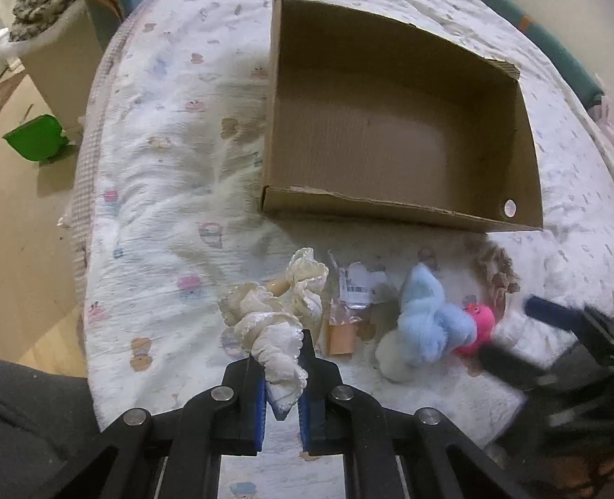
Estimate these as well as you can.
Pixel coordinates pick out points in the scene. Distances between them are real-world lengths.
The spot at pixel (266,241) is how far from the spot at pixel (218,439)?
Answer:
About 7.4in.
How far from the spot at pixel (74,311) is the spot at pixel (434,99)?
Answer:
The distance is about 31.6in.
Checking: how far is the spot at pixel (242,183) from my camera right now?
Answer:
Estimated at 10.5in.
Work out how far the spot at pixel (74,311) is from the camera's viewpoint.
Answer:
Estimated at 19.2in.
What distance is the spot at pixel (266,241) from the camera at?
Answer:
Its depth is about 9.4in.
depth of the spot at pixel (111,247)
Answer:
Looks like 8.2in.
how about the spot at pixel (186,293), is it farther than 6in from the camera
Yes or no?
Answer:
yes
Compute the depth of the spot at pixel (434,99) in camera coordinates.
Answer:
12.3in or so.
